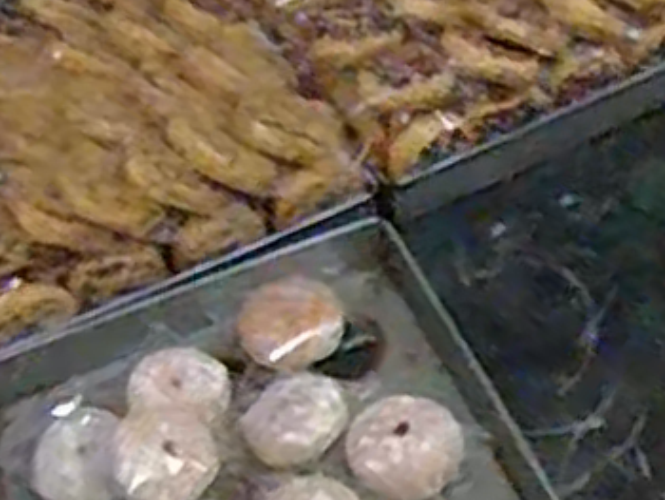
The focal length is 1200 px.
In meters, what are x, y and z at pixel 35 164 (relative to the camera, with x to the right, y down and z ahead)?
(-0.264, -0.076, 1.106)

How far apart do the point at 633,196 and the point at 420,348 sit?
270 mm

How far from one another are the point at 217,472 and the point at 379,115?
1.209 ft

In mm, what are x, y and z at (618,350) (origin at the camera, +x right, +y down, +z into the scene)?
(262, 92, 1082)

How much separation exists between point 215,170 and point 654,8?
480mm

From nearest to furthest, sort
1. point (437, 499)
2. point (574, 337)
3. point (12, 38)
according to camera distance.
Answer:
point (437, 499) < point (574, 337) < point (12, 38)

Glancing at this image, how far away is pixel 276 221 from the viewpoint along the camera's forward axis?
113.6 cm

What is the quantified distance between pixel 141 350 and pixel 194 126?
213 millimetres

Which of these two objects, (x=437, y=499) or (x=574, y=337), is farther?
(x=574, y=337)

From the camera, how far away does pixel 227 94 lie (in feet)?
3.637

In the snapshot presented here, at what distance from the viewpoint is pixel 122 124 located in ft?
3.625

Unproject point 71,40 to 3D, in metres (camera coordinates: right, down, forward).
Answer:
(-0.251, -0.202, 1.195)

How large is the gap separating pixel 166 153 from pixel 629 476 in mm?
488

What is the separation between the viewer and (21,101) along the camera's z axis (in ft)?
3.782

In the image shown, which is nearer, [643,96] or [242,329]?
[242,329]

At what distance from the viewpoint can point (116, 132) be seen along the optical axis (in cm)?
110.1

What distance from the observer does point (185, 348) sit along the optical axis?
43.66 inches

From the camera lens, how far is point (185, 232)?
3.629 feet

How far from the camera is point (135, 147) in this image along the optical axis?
107.9 centimetres

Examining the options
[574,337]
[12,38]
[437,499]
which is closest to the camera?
[437,499]

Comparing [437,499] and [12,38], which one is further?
[12,38]

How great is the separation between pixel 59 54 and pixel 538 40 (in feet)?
1.503

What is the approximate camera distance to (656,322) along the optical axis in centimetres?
110.0
